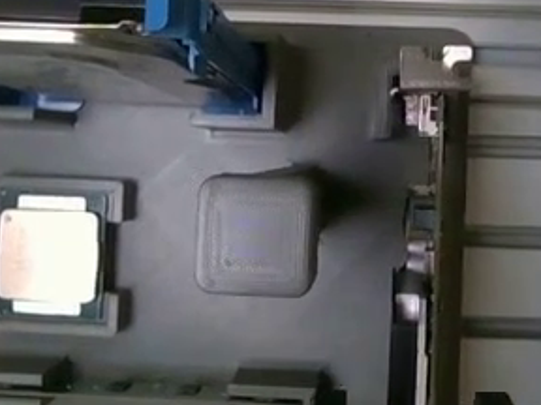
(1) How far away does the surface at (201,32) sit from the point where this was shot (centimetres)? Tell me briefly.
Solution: In this image, the depth of the surface at (201,32) is roughly 17.7 centimetres.
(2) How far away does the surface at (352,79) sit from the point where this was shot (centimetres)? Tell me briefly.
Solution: In this image, the depth of the surface at (352,79) is roughly 31.6 centimetres.
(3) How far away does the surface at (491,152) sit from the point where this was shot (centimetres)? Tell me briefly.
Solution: In this image, the depth of the surface at (491,152) is roughly 31.6 centimetres.
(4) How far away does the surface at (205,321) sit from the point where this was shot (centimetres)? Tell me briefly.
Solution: In this image, the depth of the surface at (205,321) is roughly 32.9 centimetres.
